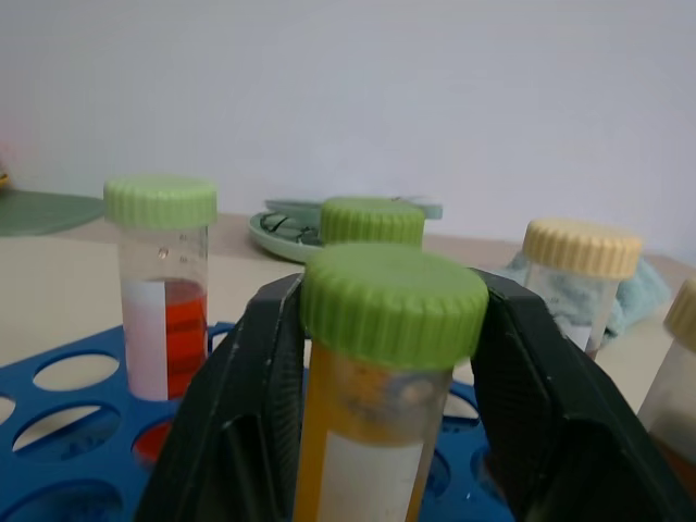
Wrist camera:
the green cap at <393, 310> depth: 7 centimetres
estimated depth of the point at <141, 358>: 15 centimetres
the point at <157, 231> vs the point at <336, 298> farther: the point at <157, 231>
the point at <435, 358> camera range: 7 centimetres
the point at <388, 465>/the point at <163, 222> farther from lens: the point at <163, 222>
